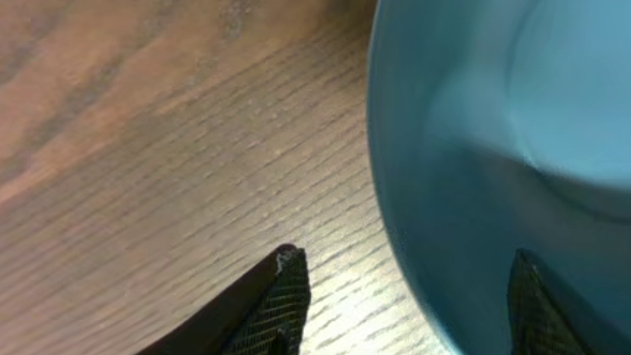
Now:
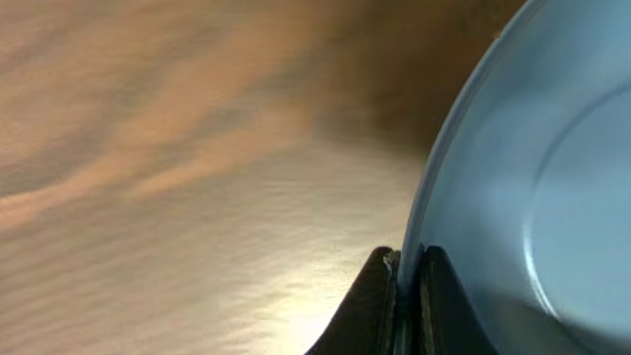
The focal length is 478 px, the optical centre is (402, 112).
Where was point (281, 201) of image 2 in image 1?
[110, 196]
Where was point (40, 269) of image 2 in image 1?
out of view
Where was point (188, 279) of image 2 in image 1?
[44, 276]
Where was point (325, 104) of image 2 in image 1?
[131, 105]
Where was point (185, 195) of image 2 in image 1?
[27, 202]
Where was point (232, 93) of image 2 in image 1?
[50, 106]
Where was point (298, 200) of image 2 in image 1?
[124, 193]
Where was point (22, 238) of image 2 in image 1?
out of view
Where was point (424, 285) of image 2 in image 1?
on the gripper
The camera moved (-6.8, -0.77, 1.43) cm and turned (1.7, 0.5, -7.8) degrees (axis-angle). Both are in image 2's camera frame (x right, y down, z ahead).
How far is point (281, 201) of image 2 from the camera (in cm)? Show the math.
Same point in image 1: (110, 196)
Lens distortion: small
Corrected for the turn = (110, 196) rotated by (-1.7, -0.5, 7.8) degrees = (93, 170)
Disparity in x = 93 - 281 = -188 px
Pixels from centre = 93 - 402 = -309 px
Depth = (focal length * move right - pixels from centre * move ahead) / disparity = (478 * (-6.8) - (-309) * 1.43) / (-188) = (-3250.4 - (-441.87)) / (-188) = -2808.53 / (-188) = 14.9 cm
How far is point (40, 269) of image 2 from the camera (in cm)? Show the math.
Same point in image 1: out of view, so can't triangulate
Depth: about 15.2 cm
